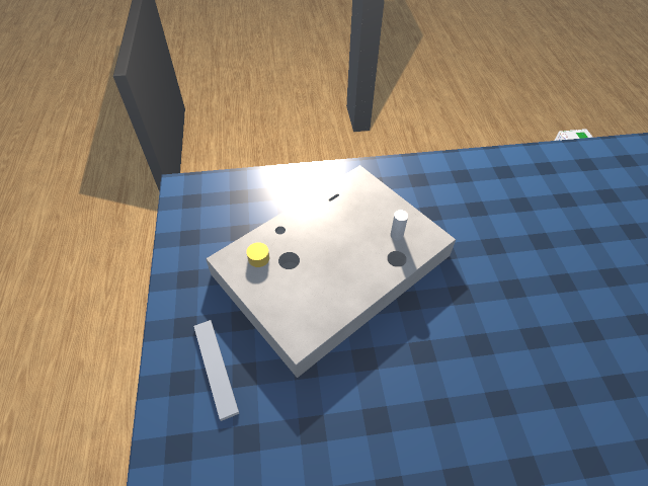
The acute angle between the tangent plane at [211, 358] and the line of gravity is 90°.
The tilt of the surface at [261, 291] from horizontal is 0°.
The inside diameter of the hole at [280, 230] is 0.011 m.
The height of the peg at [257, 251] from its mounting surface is 0.013 m.
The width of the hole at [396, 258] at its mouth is 0.020 m.
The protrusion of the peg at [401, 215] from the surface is 0.033 m.
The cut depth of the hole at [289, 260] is 0.019 m.
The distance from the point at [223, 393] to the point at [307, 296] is 0.117 m.
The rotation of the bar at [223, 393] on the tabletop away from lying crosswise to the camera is 67°.
